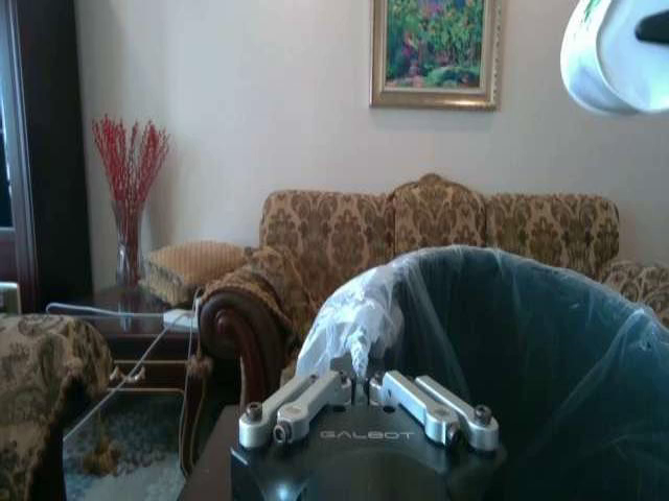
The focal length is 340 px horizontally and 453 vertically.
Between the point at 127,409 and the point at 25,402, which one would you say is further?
the point at 127,409

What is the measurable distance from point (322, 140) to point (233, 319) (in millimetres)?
1184

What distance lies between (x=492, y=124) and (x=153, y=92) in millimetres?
2183

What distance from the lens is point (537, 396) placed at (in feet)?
0.896

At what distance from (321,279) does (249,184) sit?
72.5 cm

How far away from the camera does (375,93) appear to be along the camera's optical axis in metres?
2.152

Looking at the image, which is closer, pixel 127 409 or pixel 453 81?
pixel 127 409

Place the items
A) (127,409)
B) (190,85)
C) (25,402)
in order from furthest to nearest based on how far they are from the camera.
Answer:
(190,85), (127,409), (25,402)

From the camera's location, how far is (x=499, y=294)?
28.3 centimetres

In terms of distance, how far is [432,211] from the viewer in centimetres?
193.6

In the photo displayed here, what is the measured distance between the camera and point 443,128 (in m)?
2.187

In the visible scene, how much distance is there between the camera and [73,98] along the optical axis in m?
2.066

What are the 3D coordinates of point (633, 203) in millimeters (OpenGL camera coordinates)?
(1971, 247, -2220)

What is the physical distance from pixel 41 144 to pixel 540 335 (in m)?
2.412

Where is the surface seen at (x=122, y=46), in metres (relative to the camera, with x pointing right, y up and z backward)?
(-1.349, 0.977, -2.130)

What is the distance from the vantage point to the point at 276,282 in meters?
1.466

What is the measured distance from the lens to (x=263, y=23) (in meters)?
2.131

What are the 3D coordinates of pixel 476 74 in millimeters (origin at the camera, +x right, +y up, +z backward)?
(891, 856, -2158)

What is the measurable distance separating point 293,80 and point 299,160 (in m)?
0.376

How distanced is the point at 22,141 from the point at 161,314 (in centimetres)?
105.2

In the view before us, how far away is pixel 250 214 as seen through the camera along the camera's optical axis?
2.198 m

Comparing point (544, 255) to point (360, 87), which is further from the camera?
point (360, 87)

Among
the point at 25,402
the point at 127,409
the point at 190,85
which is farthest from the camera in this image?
the point at 190,85
